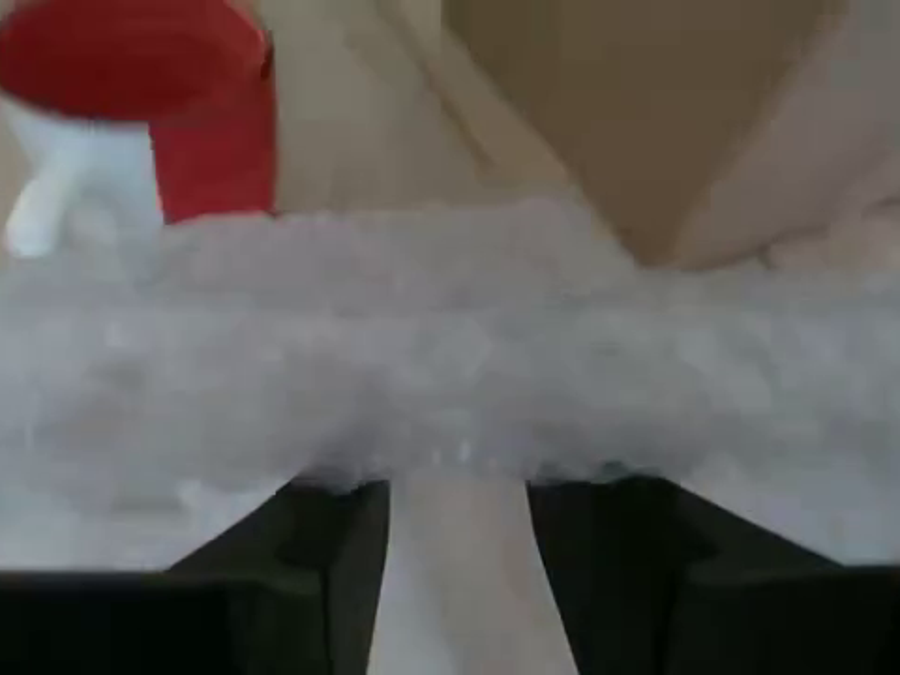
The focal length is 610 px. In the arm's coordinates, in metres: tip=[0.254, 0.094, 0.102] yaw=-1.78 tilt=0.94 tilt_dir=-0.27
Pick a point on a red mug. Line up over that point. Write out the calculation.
Red mug: pixel (130, 81)
Going straight down, the gripper lands at: (409, 586)
Gap right in the picture ≈ -0.107 m
Gap up in the picture ≈ 0.150 m
Picture right, in the arm's axes = (cos(yaw), sin(yaw)) = (cos(-1.78), sin(-1.78)) = (-0.208, -0.978)
Picture up, in the arm's axes = (-sin(yaw), cos(yaw)) = (0.978, -0.208)
Move = gap right · picture right + gap up · picture up = -0.107 · (-0.208, -0.978) + 0.150 · (0.978, -0.208) = (0.169, 0.073) m
Target = tip + move = (0.254, 0.094) + (0.169, 0.073) = (0.423, 0.167) m
Length of the move = √(0.169² + 0.073²) = 0.184 m
Already lined up (within 0.02 m)? 0.184 ≥ 0.02, so no
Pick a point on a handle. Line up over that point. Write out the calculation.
Handle: pixel (55, 186)
Going straight down, the gripper lands at: (409, 586)
Gap right in the picture ≈ -0.114 m
Gap up in the picture ≈ 0.093 m
Picture right, in the arm's axes = (cos(yaw), sin(yaw)) = (cos(-1.78), sin(-1.78)) = (-0.208, -0.978)
Picture up, in the arm's axes = (-sin(yaw), cos(yaw)) = (0.978, -0.208)
Move = gap right · picture right + gap up · picture up = -0.114 · (-0.208, -0.978) + 0.093 · (0.978, -0.208) = (0.115, 0.092) m
Target = tip + move = (0.254, 0.094) + (0.115, 0.092) = (0.369, 0.186) m
Length of the move = √(0.115² + 0.092²) = 0.147 m
Already lined up (within 0.02 m)? 0.147 ≥ 0.02, so no
